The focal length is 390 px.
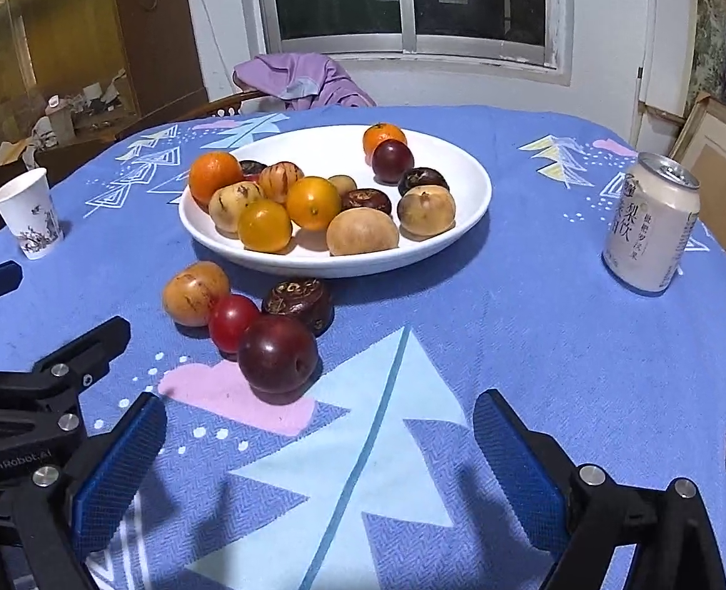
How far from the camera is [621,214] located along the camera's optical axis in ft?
0.756

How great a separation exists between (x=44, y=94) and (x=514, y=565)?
2.024 meters

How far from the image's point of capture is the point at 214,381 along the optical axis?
0.650 feet

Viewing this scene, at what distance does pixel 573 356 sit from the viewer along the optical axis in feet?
0.663

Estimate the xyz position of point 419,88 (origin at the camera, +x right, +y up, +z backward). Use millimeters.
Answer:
(220, 732, -1229)

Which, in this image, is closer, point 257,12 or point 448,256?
point 448,256

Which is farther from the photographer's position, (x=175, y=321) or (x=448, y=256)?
(x=448, y=256)

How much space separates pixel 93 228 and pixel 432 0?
1.353 m

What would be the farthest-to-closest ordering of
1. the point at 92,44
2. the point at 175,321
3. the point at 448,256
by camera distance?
the point at 92,44
the point at 448,256
the point at 175,321

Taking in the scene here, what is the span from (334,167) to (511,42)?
1235 millimetres

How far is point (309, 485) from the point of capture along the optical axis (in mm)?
156

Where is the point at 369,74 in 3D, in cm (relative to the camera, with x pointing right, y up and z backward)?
(4.2, 79.4, -123.4)

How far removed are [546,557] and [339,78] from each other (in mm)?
1140

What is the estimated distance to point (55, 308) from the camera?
0.244 metres

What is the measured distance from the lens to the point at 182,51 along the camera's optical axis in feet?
3.647

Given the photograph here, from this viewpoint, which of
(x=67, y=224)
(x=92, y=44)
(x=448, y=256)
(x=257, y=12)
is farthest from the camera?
(x=257, y=12)

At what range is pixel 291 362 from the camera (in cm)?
17.6

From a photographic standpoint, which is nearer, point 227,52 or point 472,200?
point 472,200

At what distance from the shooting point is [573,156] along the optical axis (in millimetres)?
400

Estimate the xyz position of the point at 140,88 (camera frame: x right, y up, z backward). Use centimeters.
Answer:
(-70.8, 67.8, -96.8)

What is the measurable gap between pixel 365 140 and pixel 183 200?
18.7 cm

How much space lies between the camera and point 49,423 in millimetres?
84

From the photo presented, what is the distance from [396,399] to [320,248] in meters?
0.128
